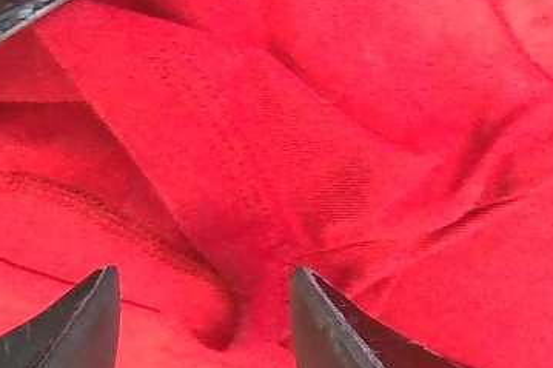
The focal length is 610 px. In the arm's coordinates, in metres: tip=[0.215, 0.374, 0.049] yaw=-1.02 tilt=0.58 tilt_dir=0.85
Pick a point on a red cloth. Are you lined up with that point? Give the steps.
Red cloth: pixel (387, 62)
Where the gripper would land: (220, 249)
Offset right in the picture ~ 0.041 m
Offset up in the picture ~ 0.052 m
Picture right, in the arm's axes = (cos(yaw), sin(yaw)) = (cos(-1.02), sin(-1.02)) = (0.523, -0.852)
Picture up, in the arm's axes = (-sin(yaw), cos(yaw)) = (0.852, 0.523)
Move = offset right * picture right + offset up * picture up = 0.041 * (0.523, -0.852) + 0.052 * (0.852, 0.523) = (0.066, -0.008) m
Goal = tip + move = (0.215, 0.374) + (0.066, -0.008) = (0.281, 0.366) m
Length of the move = sqrt(0.066**2 + (-0.008)**2) = 0.066 m
Lined up (within 0.02 m)? 0.066 >= 0.02, so no
